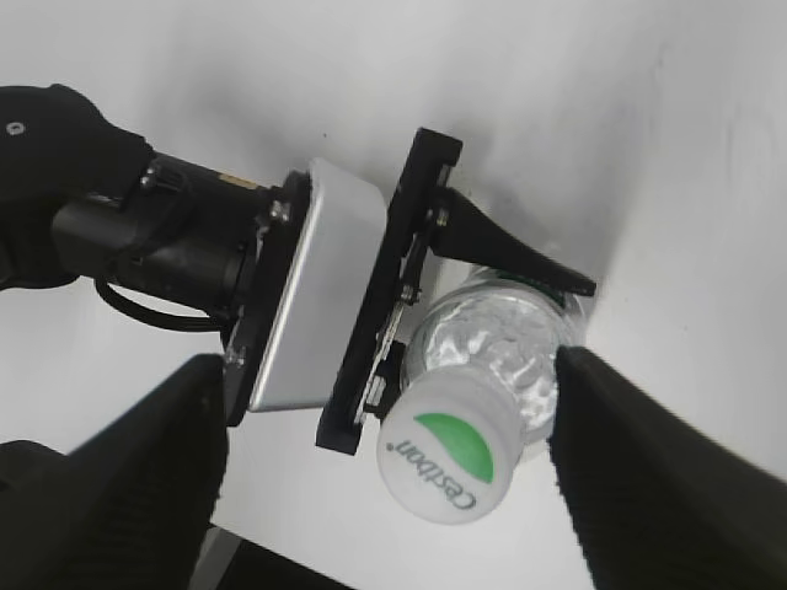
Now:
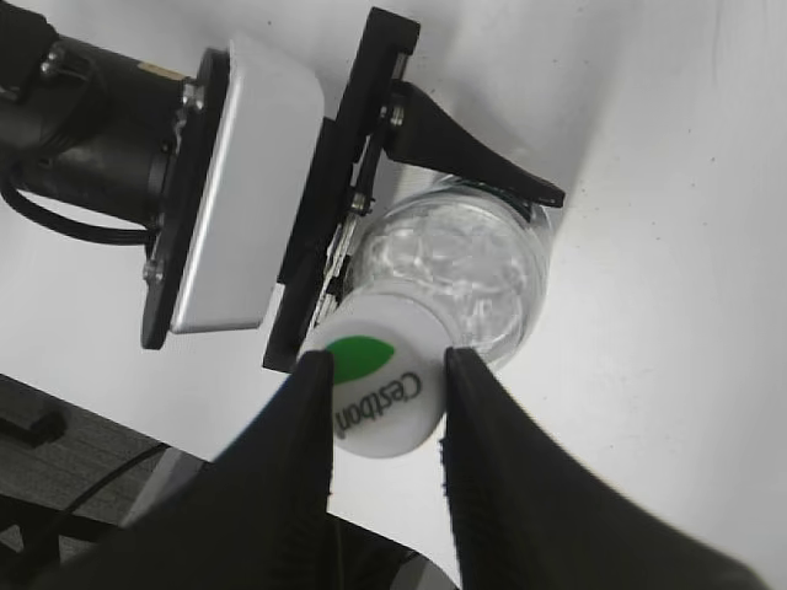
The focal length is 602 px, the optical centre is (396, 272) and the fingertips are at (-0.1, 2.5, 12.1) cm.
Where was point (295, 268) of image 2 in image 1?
[349, 353]
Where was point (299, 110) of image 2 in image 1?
[368, 222]
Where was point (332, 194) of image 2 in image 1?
[385, 287]
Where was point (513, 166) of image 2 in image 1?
[548, 261]
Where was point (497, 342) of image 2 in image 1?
[547, 419]
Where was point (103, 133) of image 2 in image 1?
[188, 235]
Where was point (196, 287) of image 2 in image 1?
[273, 371]
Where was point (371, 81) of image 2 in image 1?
[420, 190]
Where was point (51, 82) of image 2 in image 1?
[148, 193]
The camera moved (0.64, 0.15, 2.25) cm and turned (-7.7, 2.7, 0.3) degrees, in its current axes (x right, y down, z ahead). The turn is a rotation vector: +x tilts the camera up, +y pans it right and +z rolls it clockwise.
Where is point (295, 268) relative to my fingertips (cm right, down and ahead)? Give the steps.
Match in image 1: (349, 353)
Lens distortion: small
Without the rotation = (349, 353) rotated by (7.7, -2.7, -0.3) degrees = (321, 272)
Parallax in x = 321 - 295 = 26 px
Pixels from centre = 321 - 396 = -75 px
Depth = (focal length × move right - pixels from centre × move ahead) / parallax = (602 × 0.64 - (-75) × 2.25) / 26 = (385.28 - (-168.75)) / 26 = 554.03 / 26 = 21.3 cm
Right of the camera = (x - centre x) × depth / focal length = (295 - 396) × 21.3 / 602 = -3.6 cm
Down from the camera = (y - centre y) × depth / focal length = (268 - 272) × 21.3 / 602 = -0.1 cm
Offset = (right, down, depth) - fingertips = (-3.6, -0.1, 21.3) - (-0.1, 2.5, 12.1) = (-3.5, -2.6, 9.2) cm
Would the fingertips close on that exact spot? no
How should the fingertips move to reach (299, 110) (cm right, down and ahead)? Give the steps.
Match in image 1: (368, 222)
Lens distortion: small
Without the rotation = (368, 222) rotated by (7.7, -2.7, -0.3) degrees = (338, 139)
Parallax in x = 338 - 299 = 39 px
Pixels from centre = 338 - 396 = -58 px
Depth = (focal length × move right - pixels from centre × move ahead) / parallax = (602 × 0.64 - (-58) × 2.25) / 39 = (385.28 - (-130.5)) / 39 = 515.78 / 39 = 13.2 cm
Right of the camera = (x - centre x) × depth / focal length = (299 - 396) × 13.2 / 602 = -2.1 cm
Down from the camera = (y - centre y) × depth / focal length = (110 - 272) × 13.2 / 602 = -3.6 cm
Offset = (right, down, depth) - fingertips = (-2.1, -3.6, 13.2) - (-0.1, 2.5, 12.1) = (-2.0, -6.1, 1.1) cm
Would the fingertips close on that exact spot? no
